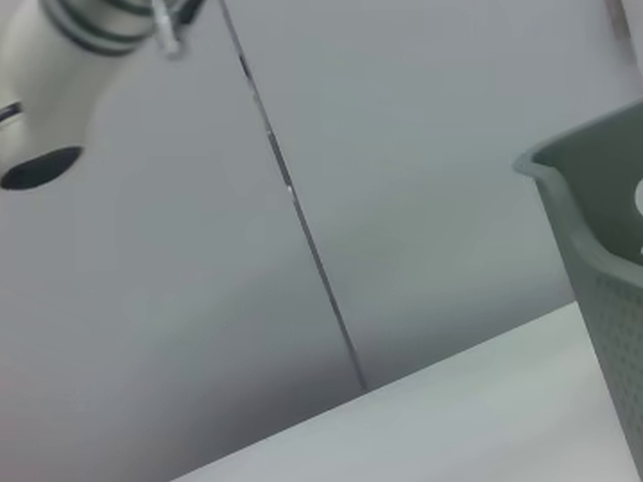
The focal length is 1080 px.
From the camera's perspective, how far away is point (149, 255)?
0.902 metres

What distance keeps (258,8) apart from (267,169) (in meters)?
0.130

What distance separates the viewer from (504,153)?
0.917m

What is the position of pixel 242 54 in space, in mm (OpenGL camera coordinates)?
(-63, 150, -873)

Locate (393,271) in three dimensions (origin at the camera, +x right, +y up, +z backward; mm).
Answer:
(62, -26, -931)

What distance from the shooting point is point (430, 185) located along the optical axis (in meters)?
0.917

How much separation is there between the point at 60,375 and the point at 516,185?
0.419m

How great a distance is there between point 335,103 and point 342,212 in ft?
0.303

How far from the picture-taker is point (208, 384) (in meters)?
0.935

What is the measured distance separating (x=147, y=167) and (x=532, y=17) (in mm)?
338

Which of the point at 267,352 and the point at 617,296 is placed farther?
the point at 267,352

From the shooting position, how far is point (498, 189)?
924 mm

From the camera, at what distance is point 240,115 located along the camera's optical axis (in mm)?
883

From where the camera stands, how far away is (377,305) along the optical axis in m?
0.937

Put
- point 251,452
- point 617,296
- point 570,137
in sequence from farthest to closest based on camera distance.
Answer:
1. point 251,452
2. point 570,137
3. point 617,296

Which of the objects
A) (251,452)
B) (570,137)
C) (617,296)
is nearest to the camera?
(617,296)

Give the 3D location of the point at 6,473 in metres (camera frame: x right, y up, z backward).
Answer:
(-0.268, -0.198, -0.932)

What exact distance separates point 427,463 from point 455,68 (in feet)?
1.117

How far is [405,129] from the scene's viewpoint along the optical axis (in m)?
0.903

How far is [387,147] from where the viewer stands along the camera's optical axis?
0.905 meters

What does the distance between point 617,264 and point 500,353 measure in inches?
15.85

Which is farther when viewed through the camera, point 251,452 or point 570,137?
point 251,452
